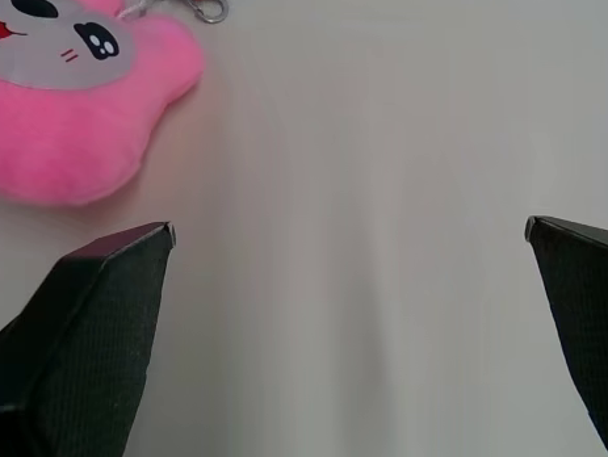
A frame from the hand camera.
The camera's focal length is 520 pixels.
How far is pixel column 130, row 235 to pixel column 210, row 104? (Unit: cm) 12.9 centimeters
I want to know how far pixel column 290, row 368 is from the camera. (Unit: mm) 176 millimeters
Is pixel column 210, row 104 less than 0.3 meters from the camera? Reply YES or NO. YES
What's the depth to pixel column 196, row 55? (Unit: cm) 19.7 centimeters
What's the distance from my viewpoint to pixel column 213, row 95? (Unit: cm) 21.4 centimeters
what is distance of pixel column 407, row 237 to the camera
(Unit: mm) 197 millimeters
